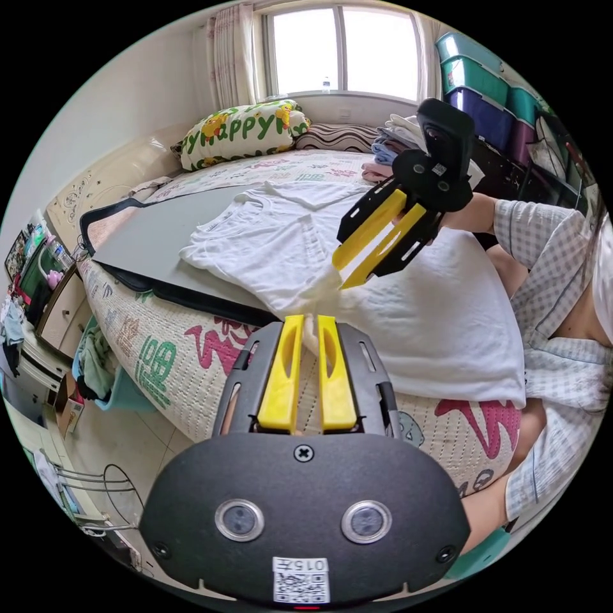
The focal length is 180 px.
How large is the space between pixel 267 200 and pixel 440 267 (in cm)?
37.3

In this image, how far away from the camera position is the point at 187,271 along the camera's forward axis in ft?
0.781

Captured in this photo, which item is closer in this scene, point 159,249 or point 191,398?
point 191,398

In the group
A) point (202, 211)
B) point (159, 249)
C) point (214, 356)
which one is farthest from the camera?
point (202, 211)

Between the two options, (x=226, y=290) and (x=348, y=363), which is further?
(x=226, y=290)

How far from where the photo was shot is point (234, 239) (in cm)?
27.0

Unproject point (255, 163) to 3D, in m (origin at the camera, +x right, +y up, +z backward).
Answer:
(-0.278, 0.776, -0.721)

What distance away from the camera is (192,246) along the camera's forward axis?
0.834ft

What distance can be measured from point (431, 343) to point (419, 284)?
0.079 m

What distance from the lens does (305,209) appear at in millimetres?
318

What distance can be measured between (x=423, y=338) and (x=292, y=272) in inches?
6.43

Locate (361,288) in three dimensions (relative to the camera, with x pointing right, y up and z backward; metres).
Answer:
(0.060, 0.027, -0.197)

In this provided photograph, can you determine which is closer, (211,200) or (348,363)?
(348,363)

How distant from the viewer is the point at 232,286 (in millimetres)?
212

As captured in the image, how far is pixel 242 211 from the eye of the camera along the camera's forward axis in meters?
0.340

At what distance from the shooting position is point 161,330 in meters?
0.200

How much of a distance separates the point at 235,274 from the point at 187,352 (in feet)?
0.362

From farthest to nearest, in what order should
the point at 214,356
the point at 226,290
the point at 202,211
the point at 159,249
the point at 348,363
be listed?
the point at 202,211, the point at 159,249, the point at 226,290, the point at 214,356, the point at 348,363

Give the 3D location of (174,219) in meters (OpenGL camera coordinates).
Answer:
(-0.380, 0.261, -0.385)

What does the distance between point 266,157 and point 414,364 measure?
4.036 feet

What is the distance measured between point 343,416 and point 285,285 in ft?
0.518

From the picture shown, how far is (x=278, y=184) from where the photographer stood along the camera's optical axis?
0.379 m

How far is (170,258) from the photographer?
0.268 m
